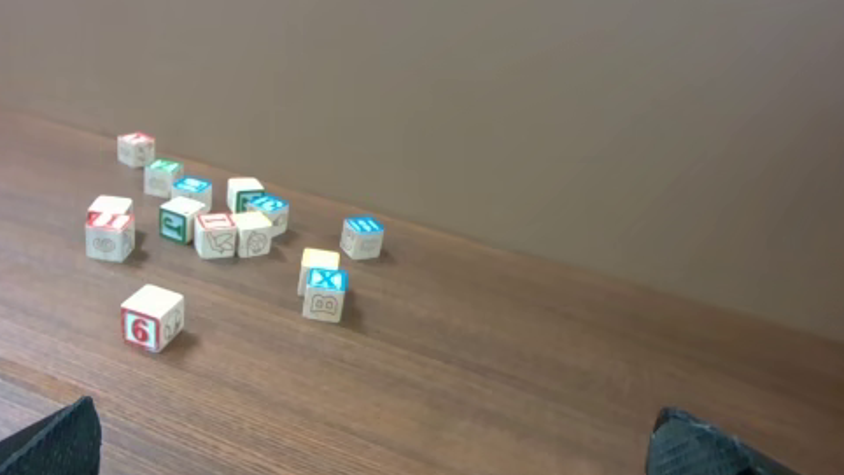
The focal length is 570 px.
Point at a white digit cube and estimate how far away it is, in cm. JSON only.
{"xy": [328, 281], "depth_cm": 44.2}
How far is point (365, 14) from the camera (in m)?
0.587
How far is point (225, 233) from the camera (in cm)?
49.6
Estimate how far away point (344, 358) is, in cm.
40.7
